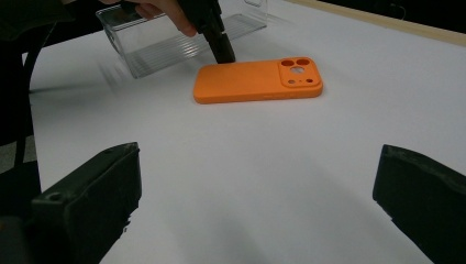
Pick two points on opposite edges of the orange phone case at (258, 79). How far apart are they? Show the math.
Actual span ≈ 15.0 cm
Edges: (195, 84), (319, 76)
Apparent span = √((319 − 195)² + (84 − 76)²) = 124 px
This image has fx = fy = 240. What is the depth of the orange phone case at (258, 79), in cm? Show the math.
Distance = focal length × actual span / apparent span = 240 × 15.0 / 124 = 29.0 cm
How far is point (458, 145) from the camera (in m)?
0.203
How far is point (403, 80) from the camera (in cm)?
27.4
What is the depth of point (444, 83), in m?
0.263
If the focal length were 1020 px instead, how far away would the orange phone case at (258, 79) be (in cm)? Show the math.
Distance = focal length × actual span / apparent span = 1020 × 15.0 / 124 = 123.4 cm
